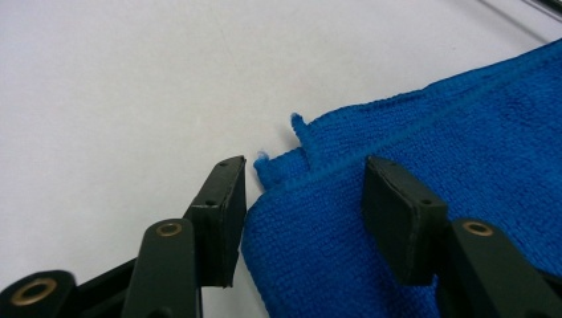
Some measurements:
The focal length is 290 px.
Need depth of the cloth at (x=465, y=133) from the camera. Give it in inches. 4.1 inches
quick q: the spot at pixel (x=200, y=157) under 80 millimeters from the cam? no
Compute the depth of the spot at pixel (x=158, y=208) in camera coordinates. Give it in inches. 4.7 inches
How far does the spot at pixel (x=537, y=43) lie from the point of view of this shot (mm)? 154 millimeters
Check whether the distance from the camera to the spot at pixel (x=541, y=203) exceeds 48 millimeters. yes
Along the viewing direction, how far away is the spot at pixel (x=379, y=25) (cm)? 16.2 centimeters
